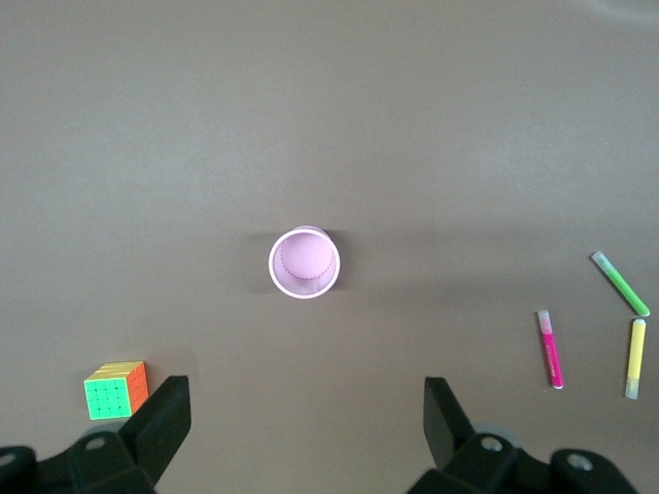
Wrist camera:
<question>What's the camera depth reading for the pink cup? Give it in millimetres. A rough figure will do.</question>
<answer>Around 596 millimeters.</answer>
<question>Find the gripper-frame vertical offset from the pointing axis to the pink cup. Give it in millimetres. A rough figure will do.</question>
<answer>Up 7 millimeters.</answer>
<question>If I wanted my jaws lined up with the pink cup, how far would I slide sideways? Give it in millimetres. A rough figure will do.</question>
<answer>Left 31 millimeters.</answer>
